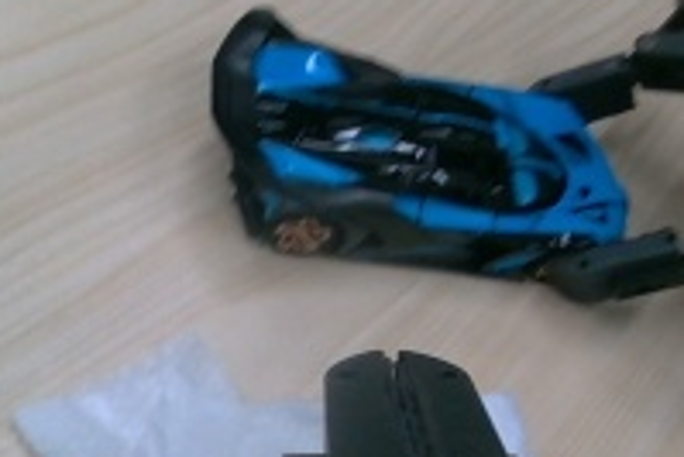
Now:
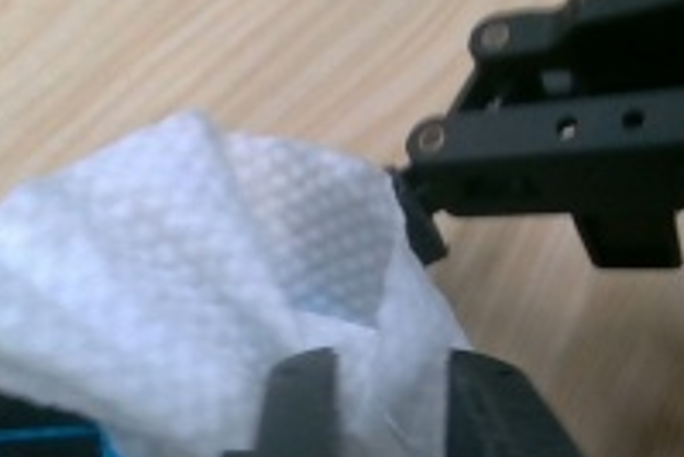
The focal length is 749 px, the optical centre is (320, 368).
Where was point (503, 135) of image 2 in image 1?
out of view
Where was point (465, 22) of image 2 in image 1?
out of view
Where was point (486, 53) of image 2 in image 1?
out of view
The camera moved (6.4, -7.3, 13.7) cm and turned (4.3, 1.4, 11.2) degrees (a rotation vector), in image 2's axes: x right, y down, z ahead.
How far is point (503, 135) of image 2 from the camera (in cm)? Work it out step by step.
Match in image 1: out of view, so can't triangulate
Depth ≈ 12.4 cm
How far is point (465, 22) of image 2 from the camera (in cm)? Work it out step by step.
Match in image 1: out of view, so can't triangulate
Depth ≈ 23.6 cm
